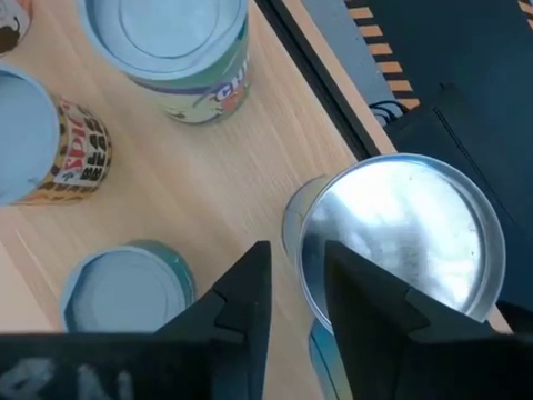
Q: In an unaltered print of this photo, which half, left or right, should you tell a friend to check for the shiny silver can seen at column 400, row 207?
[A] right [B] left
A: A
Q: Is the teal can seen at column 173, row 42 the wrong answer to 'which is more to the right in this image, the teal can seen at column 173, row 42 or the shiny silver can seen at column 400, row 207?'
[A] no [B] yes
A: B
